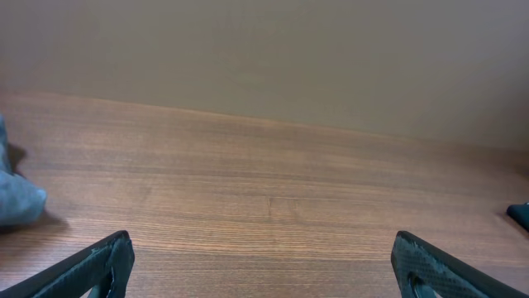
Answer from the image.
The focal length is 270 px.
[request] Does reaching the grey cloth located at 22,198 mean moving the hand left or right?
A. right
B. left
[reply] B
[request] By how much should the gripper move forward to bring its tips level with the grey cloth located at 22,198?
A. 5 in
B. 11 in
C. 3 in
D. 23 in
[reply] A
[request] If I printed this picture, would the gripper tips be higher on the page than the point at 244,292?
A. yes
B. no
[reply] A
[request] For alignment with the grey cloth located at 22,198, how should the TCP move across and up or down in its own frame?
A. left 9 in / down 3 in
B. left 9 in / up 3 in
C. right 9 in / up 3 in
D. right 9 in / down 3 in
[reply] A
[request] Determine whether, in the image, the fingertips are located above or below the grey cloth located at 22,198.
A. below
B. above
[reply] A
